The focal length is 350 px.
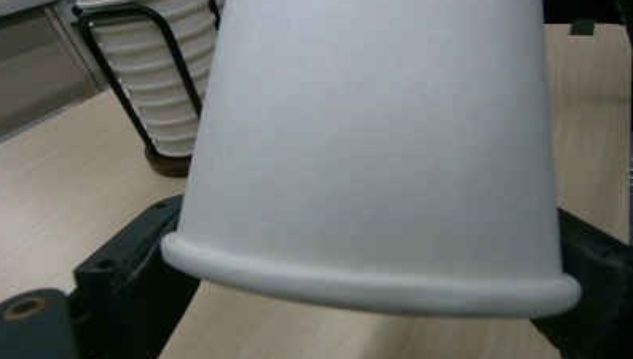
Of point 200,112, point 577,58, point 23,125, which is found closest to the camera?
point 200,112

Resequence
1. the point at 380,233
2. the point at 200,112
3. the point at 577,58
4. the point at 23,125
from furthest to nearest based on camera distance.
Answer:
the point at 23,125, the point at 577,58, the point at 200,112, the point at 380,233

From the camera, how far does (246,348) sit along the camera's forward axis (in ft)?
0.548

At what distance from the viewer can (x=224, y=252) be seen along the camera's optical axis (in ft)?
0.202

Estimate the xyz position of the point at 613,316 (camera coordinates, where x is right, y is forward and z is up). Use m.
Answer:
(0.053, 0.060, -0.024)

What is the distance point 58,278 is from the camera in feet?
0.747

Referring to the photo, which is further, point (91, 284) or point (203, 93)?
point (203, 93)

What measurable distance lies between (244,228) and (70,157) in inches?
15.49

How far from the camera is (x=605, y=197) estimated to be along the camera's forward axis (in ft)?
0.656

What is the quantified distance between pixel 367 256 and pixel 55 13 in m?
1.796

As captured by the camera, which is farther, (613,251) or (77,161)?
(77,161)

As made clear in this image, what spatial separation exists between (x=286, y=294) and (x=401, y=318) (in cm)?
13.1

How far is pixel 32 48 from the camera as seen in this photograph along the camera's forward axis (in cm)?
134.4

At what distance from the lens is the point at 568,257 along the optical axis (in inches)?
2.69

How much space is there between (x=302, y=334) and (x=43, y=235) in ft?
0.754

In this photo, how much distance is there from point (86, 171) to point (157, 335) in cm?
32.4

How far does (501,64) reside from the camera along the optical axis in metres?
0.060

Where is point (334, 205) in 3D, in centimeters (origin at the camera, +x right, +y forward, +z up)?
(0.3, 5.6, -0.4)

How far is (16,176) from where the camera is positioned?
1.160 ft

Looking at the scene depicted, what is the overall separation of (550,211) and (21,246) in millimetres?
335

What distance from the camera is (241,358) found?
0.164m

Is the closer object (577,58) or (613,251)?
(613,251)

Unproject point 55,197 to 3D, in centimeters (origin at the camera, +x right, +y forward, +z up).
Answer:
(-23.4, 30.9, -1.6)
